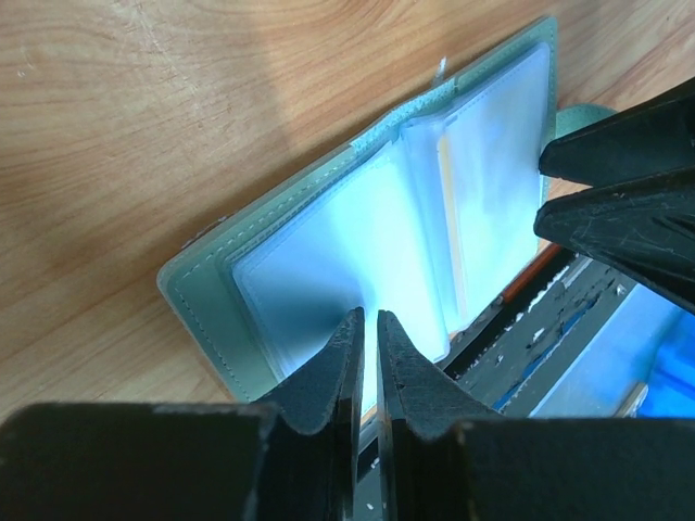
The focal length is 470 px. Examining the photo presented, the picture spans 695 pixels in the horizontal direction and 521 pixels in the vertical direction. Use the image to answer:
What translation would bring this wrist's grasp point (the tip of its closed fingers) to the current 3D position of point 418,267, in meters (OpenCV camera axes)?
(0.017, -0.016, 0.013)

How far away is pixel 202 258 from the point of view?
4.43 inches

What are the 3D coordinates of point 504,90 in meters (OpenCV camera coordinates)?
(0.051, -0.055, 0.149)

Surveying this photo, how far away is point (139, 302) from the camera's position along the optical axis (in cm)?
10.9

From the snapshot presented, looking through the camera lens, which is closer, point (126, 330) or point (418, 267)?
point (126, 330)

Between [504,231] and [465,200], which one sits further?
[504,231]

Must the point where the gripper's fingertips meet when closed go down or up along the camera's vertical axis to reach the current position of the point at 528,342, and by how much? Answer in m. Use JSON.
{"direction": "down", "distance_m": 0.032}

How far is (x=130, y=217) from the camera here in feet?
0.330

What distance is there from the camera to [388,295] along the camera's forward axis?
157mm

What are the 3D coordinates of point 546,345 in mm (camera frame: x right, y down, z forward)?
(133, 57, 305)

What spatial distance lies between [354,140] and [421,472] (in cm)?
9.8

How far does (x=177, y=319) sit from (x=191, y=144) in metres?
0.043

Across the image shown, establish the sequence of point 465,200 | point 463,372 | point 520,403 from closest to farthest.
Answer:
point 465,200 < point 463,372 < point 520,403

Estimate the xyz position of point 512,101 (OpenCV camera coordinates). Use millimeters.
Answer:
(55, -53, 154)

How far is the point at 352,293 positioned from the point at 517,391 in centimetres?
20.0

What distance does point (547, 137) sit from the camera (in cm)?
18.2

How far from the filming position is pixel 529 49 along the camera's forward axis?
0.158 meters

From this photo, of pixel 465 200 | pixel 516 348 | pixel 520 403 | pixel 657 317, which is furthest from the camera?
pixel 657 317

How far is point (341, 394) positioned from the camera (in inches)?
3.30

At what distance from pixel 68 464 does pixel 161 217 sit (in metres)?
0.079

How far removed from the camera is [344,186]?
12.9 cm

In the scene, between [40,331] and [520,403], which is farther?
[520,403]

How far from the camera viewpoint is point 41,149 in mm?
86

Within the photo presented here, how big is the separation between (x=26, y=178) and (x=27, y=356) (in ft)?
0.122

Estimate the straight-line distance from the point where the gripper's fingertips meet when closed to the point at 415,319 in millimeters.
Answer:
31

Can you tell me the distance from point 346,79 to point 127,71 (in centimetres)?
5.3

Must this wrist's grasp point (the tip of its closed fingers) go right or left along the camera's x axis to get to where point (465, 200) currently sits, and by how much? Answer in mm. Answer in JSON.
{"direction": "right", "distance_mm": 32}
